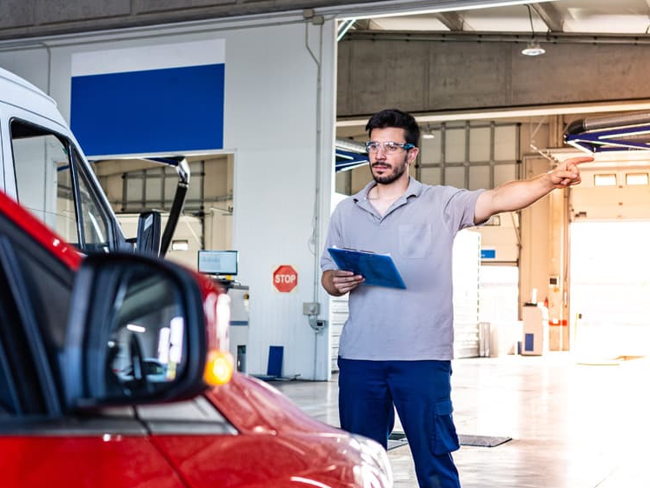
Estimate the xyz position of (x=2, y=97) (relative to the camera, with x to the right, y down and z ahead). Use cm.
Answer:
(-120, -54, 377)

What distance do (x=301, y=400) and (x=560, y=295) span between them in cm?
1530

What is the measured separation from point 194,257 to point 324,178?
1515 centimetres

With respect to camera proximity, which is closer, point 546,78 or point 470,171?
point 546,78

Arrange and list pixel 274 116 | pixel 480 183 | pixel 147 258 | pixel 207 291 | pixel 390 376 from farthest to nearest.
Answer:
pixel 480 183
pixel 274 116
pixel 390 376
pixel 207 291
pixel 147 258

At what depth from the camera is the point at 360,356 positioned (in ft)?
12.0

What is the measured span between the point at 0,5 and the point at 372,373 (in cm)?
1284

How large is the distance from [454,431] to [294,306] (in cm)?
979

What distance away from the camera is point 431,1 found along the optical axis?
1285 cm

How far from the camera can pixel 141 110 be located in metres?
14.0

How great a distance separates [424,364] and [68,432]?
2571 millimetres

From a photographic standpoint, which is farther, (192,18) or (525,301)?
(525,301)

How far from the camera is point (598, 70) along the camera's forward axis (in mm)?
18337

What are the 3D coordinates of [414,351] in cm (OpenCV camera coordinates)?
(31, 38, 359)

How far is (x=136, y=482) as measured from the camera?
116 cm

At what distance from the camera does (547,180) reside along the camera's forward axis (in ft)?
11.4

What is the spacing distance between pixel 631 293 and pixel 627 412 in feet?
98.0

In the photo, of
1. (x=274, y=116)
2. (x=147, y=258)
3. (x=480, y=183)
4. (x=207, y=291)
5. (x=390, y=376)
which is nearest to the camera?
(x=147, y=258)

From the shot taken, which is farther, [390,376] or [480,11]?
[480,11]

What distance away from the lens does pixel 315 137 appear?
13298 mm

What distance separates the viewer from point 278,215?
13.5 meters

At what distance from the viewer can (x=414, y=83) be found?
63.8 ft

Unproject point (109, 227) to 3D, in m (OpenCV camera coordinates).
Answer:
(-0.90, -0.07, 4.25)
